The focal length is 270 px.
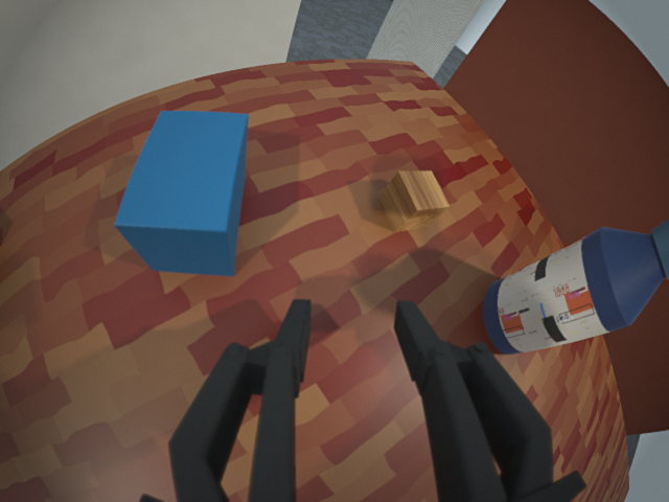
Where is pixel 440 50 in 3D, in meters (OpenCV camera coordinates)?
(0.692, -1.306, 1.344)

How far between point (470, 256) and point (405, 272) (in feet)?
0.220

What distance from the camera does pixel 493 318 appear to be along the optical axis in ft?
0.546

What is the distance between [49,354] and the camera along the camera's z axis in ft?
0.274

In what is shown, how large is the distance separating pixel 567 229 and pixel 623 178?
151mm

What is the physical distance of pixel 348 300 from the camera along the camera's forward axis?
15.2cm

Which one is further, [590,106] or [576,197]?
[576,197]

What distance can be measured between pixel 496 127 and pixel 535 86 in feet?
0.385

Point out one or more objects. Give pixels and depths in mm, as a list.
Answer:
- cube (413, 200): 158 mm
- block (187, 192): 92 mm
- bottle (577, 290): 106 mm

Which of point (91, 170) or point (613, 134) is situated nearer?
point (91, 170)

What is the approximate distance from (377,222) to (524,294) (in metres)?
0.111

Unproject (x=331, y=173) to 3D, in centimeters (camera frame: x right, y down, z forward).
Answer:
(-0.2, -5.5, 18.6)

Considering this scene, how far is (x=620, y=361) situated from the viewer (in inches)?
12.06

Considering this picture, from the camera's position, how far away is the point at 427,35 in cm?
134.5

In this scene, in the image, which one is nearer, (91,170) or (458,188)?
(91,170)

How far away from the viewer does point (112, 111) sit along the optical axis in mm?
153

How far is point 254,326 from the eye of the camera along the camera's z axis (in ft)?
0.431

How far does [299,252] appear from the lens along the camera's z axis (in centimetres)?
15.5
